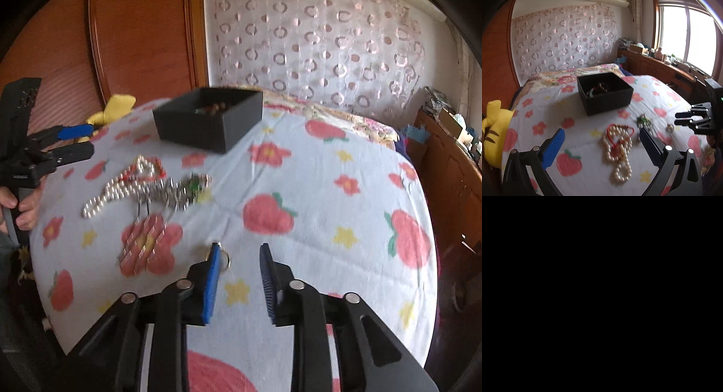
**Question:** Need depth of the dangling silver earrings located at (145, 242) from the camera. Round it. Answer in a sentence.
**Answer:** The dangling silver earrings located at (145, 242) sit 0.16 m from the camera.

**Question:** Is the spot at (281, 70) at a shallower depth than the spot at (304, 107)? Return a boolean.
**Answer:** False

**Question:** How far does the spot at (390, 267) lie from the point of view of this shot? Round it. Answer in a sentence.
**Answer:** The distance between the camera and the spot at (390, 267) comes out to 0.13 m.

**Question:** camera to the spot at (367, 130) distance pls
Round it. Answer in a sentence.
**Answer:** From where the picture was taken, the spot at (367, 130) is about 0.88 m away.

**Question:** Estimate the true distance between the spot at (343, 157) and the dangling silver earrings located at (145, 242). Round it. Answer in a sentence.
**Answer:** Taking depth into account, the spot at (343, 157) and the dangling silver earrings located at (145, 242) are 0.27 m apart.

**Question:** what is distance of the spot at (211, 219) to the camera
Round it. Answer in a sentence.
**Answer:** The spot at (211, 219) is at a depth of 0.17 m.

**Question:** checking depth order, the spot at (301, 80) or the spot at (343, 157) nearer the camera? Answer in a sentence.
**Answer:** When the spot at (301, 80) and the spot at (343, 157) are compared by distance to the camera, the closer is the spot at (343, 157).

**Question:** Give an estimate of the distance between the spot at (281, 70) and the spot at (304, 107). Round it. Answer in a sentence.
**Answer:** Between the spot at (281, 70) and the spot at (304, 107), the distance is 0.96 m.

